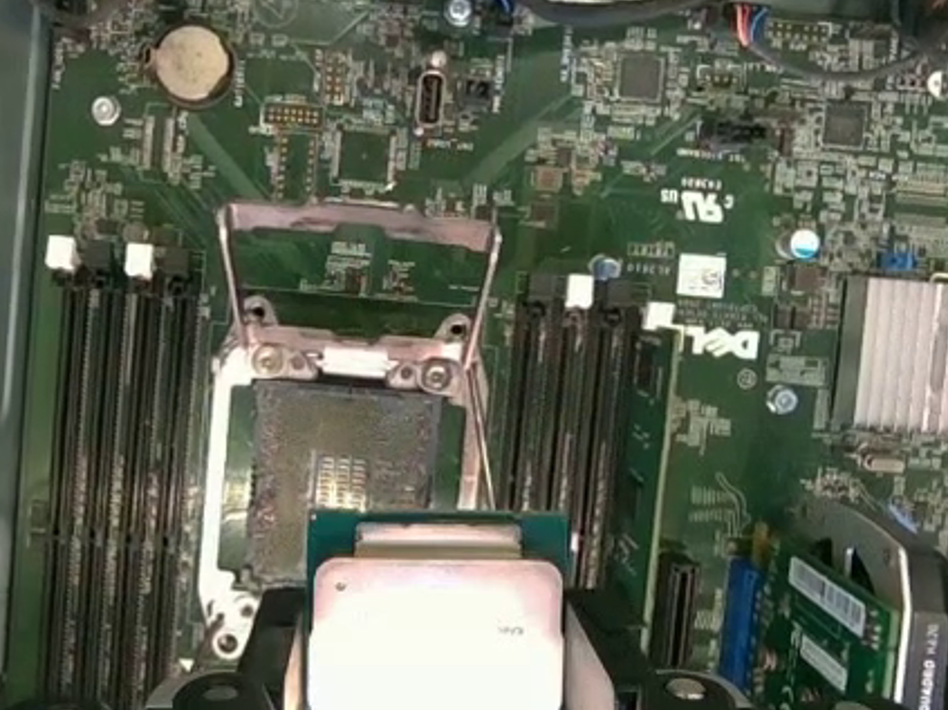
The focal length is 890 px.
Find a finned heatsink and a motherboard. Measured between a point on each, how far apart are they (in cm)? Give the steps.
Finned heatsink: pixel (928, 348), depth ≈ 23.8 cm
Motherboard: pixel (395, 247), depth ≈ 24.8 cm
Gap in the image plane ≈ 14.7 cm
Depth gap = 24.8 - 23.8 = 1.0 cm
Straight-line distance = sqrt(gap in the image plane^2 + depth gap^2) = sqrt(14.7^2 + 1.0^2) = 14.7 cm
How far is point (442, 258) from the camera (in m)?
0.249
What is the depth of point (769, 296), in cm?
24.9
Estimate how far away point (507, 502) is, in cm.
24.8
